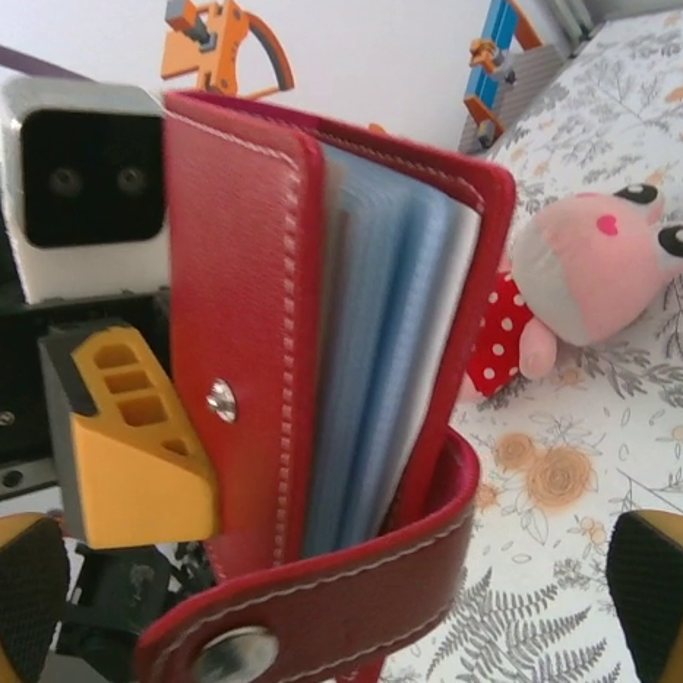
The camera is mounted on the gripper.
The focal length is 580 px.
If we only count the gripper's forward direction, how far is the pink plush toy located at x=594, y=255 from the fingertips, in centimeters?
28.1 centimeters

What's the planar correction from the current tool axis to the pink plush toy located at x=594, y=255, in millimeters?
165 millimeters to the right, 47 millimeters down

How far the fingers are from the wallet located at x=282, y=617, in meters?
0.017 meters

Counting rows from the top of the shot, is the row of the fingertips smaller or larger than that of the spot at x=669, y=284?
larger

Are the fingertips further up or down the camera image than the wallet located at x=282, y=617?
up

